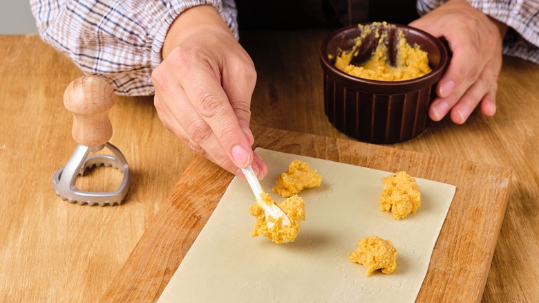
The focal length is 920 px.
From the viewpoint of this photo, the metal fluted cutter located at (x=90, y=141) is 71 cm away.
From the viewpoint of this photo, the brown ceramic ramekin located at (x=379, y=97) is 75 cm away.
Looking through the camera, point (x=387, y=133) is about 78 cm away.
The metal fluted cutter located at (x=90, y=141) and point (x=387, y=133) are 25 cm apart.
